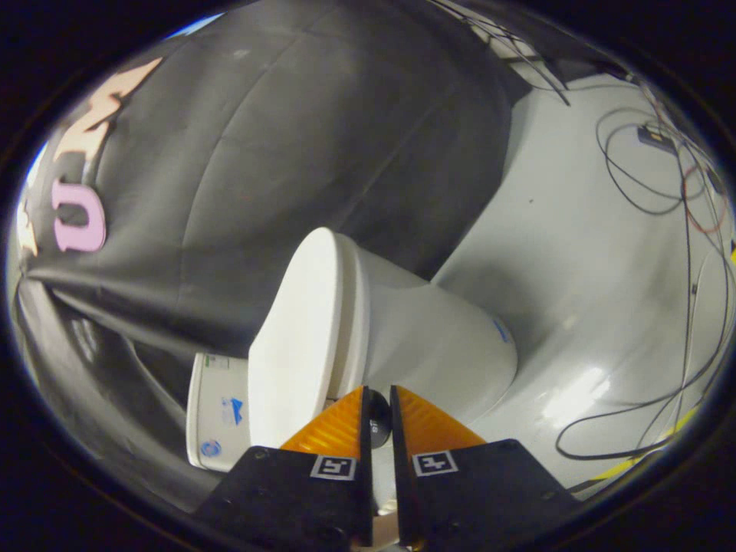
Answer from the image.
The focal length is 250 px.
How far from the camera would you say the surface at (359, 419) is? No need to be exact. 9 cm
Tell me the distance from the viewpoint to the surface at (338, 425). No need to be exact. 9 cm
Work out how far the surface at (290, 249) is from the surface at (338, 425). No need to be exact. 34 cm
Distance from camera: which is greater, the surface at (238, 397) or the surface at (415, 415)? the surface at (238, 397)
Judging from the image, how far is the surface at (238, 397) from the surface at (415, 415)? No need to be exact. 39 cm
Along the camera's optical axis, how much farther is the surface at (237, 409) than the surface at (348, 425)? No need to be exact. 23 cm
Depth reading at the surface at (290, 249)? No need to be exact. 39 cm
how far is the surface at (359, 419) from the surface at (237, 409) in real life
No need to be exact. 37 cm
